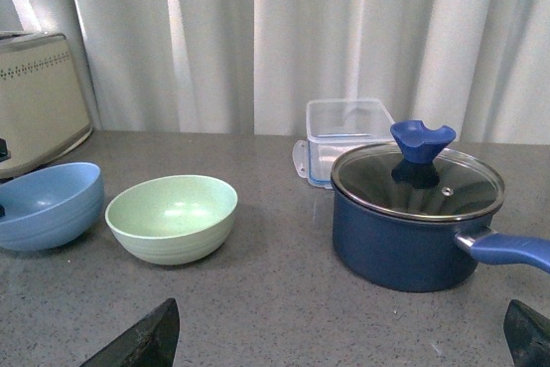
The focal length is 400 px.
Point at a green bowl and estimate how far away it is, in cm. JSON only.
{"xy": [170, 220], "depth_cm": 47.1}
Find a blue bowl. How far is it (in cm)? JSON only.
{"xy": [65, 213], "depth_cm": 39.6}
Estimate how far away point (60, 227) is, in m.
0.399
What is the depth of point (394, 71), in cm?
70.1
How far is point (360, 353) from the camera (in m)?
0.321
